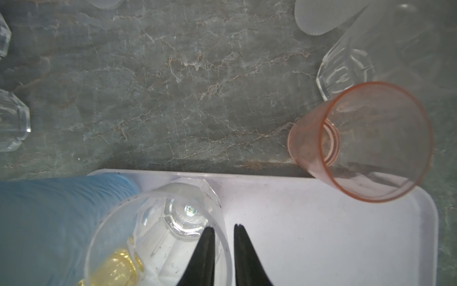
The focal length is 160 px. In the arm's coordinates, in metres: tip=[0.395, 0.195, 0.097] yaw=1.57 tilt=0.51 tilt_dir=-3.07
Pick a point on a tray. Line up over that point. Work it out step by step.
Tray: at (326, 238)
Where the gripper would land: (224, 193)
Gap right in the image ≈ 0.112 m
Gap up in the image ≈ -0.047 m
Image right, in the arm's axes = (cos(yaw), sin(yaw)) = (cos(1.57), sin(1.57)) = (0.001, 1.000)
Image up, in the arm's axes = (-sin(yaw), cos(yaw)) = (-1.000, 0.001)
Move = gap right * image right + gap up * image up = 0.112 * (0.001, 1.000) + (-0.047) * (-1.000, 0.001) = (0.047, 0.112) m
Target = tip + move = (0.395, 0.195) + (0.047, 0.112) = (0.442, 0.307) m
Distance to move = sqrt(0.047^2 + 0.112^2) = 0.121 m
Lined up already (within 0.02 m)? 0.121 >= 0.02, so no
